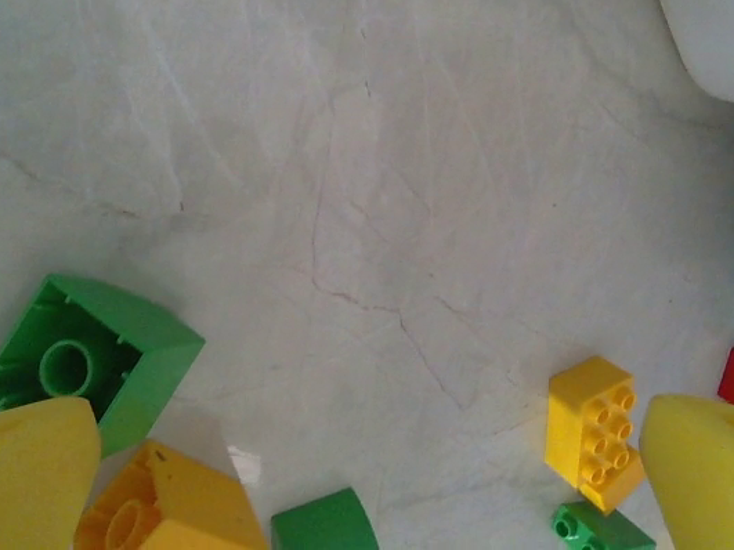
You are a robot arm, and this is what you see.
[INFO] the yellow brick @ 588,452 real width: 3.8cm.
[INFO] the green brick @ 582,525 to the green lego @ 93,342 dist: 24.7cm.
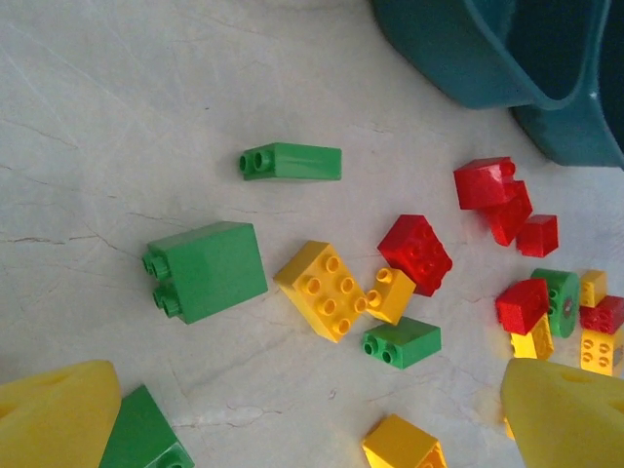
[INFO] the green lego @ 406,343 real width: 2.7cm.
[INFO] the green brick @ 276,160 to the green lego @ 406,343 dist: 13.5cm.
